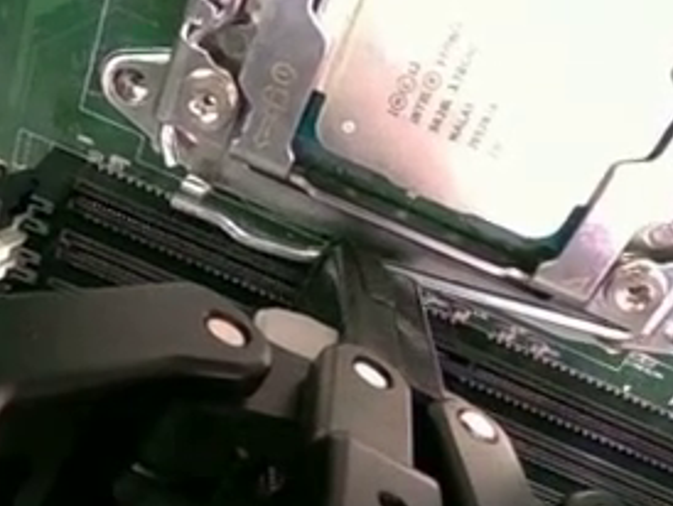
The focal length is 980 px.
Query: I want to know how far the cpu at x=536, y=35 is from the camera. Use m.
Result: 0.132 meters
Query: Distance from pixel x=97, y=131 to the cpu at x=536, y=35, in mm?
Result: 70 millimeters
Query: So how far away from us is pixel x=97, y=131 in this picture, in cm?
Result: 15.8 centimeters
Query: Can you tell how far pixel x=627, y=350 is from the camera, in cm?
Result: 16.0 centimeters
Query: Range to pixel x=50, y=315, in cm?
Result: 10.0 centimeters
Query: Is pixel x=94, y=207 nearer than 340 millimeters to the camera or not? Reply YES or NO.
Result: YES
